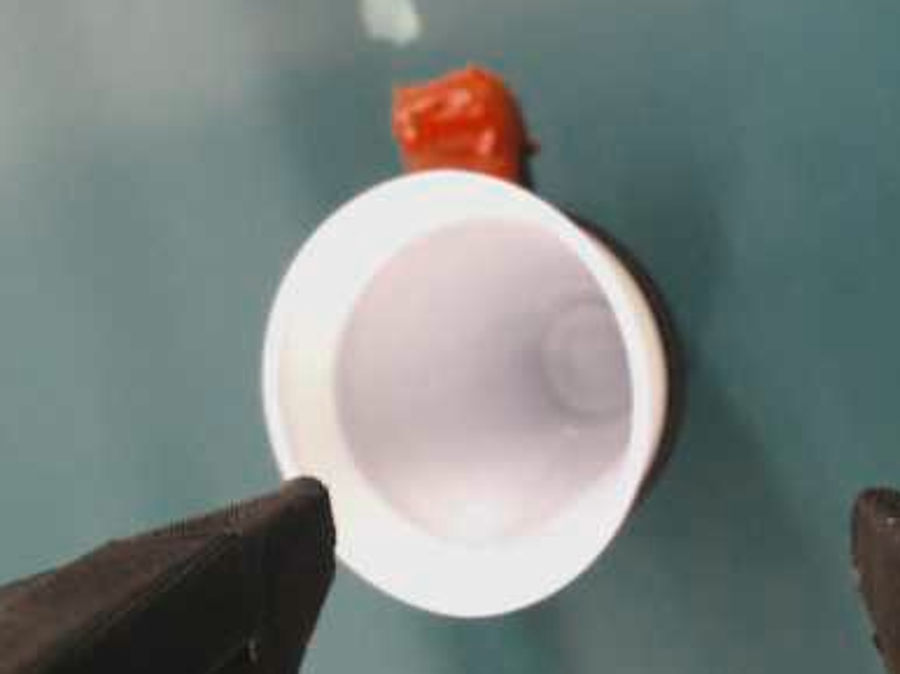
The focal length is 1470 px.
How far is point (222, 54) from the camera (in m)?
0.35
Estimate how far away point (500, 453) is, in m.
0.33
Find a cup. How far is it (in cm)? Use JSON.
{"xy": [462, 395], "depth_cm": 32.8}
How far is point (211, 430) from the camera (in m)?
0.36
